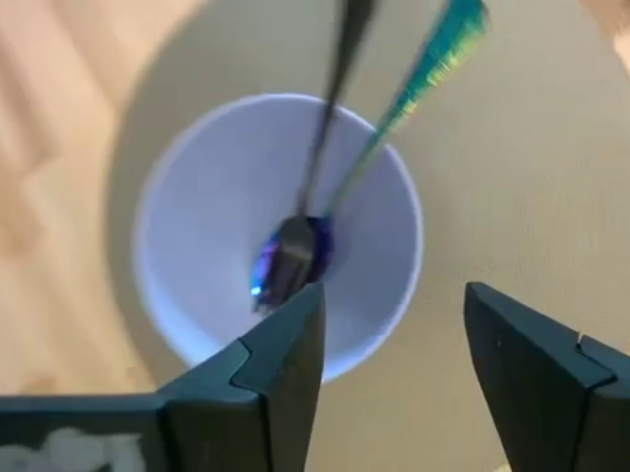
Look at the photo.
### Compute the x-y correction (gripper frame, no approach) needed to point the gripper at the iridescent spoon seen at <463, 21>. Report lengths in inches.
The in-plane displacement from the gripper axis to the iridescent spoon seen at <463, 21> amounts to 1.1 in right and 2.9 in up.

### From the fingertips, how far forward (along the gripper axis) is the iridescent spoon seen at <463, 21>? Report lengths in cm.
The along-axis distance from the fingertips to the iridescent spoon seen at <463, 21> works out to 8.3 cm.

